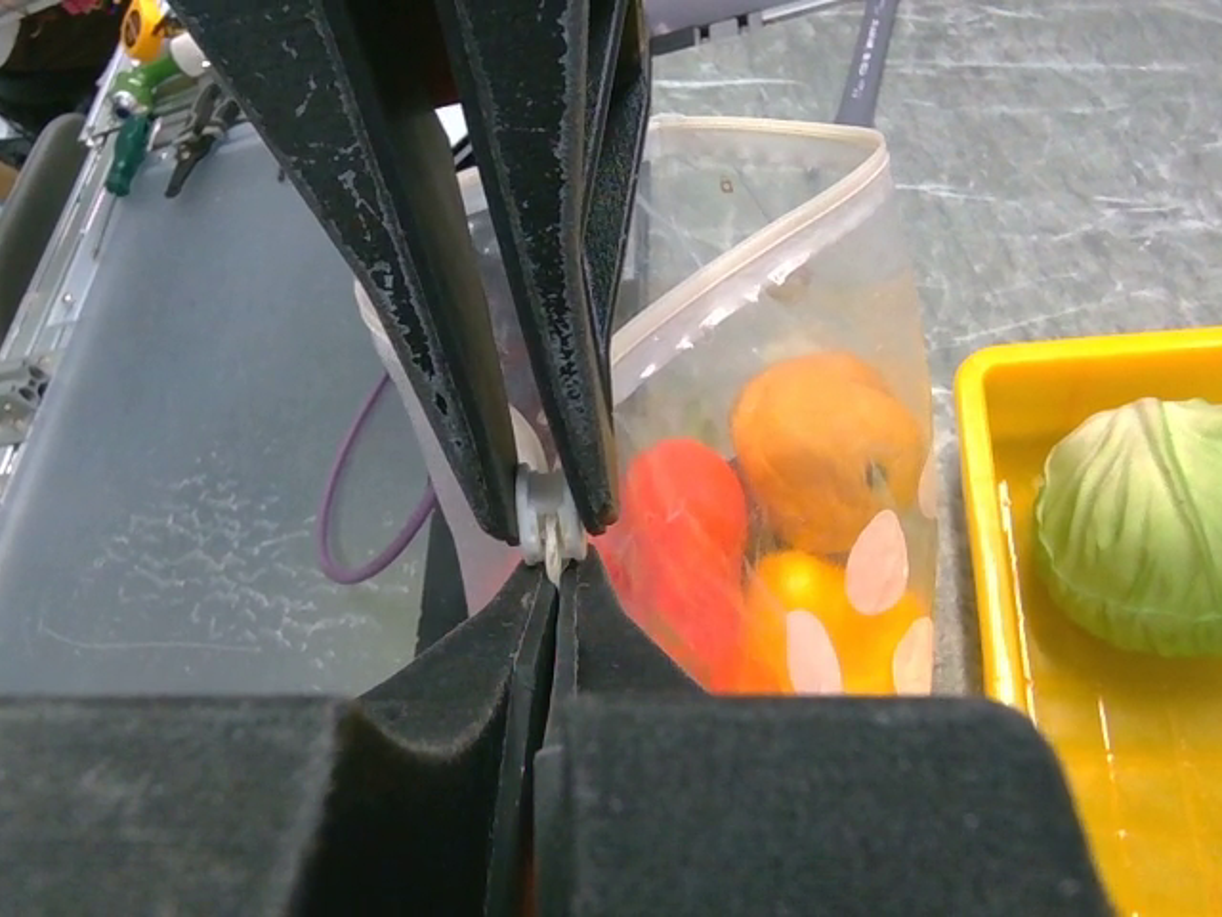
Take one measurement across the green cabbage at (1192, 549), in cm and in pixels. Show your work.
Actual size ~ 9.2 cm
Edges: (1189, 657), (1198, 399)
Size in the image = sqrt((1198 - 1189)**2 + (657 - 399)**2) = 258 px
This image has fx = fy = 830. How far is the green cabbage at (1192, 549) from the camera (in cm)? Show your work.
Distance from the camera = focal length * actual size / size in the image = 830 * 9.2 / 258 = 29.6 cm
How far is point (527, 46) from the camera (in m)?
0.091
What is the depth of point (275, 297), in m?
0.630
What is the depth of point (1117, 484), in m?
0.293
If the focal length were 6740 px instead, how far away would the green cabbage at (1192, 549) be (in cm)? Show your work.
Distance from the camera = focal length * actual size / size in the image = 6740 * 9.2 / 258 = 240.3 cm
